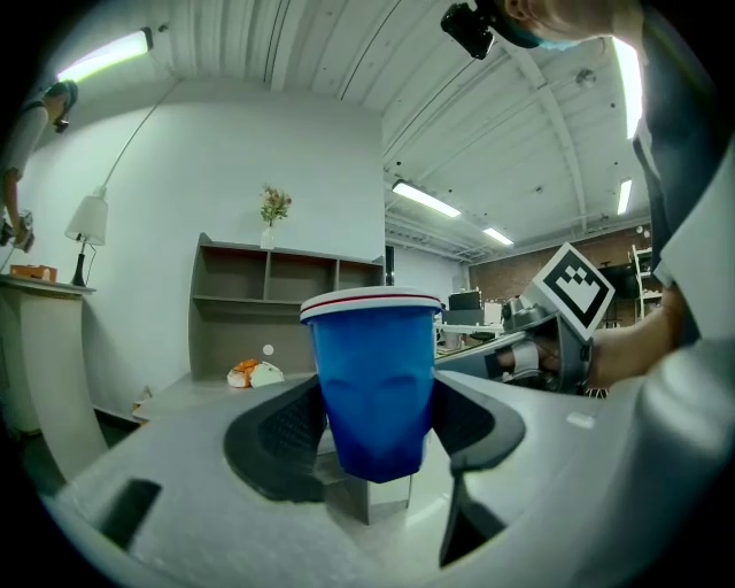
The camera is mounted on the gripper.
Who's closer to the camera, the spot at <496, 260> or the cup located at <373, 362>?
The cup located at <373, 362>
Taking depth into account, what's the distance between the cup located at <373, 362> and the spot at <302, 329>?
82.6 centimetres
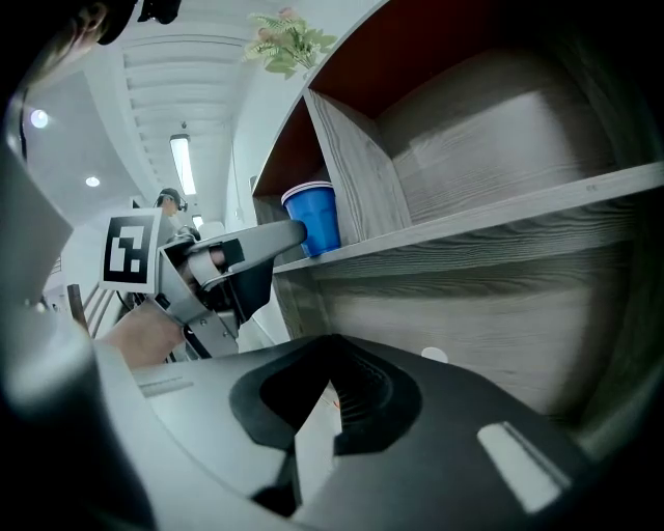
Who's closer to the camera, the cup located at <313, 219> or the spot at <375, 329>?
The cup located at <313, 219>
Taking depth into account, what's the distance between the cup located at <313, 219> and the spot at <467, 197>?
19.2 centimetres
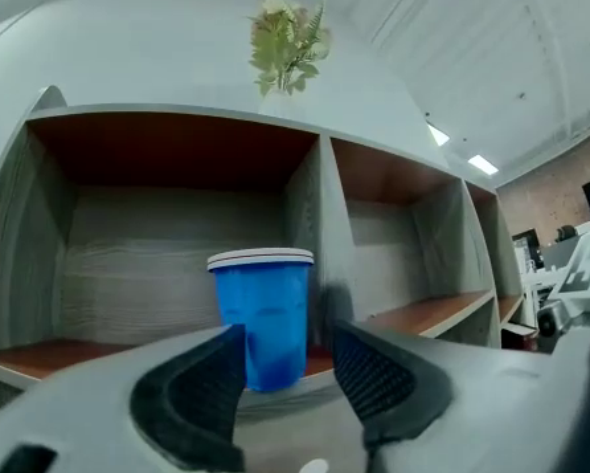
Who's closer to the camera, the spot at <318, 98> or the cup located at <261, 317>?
The cup located at <261, 317>
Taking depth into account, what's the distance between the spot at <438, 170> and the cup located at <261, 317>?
33.2 centimetres
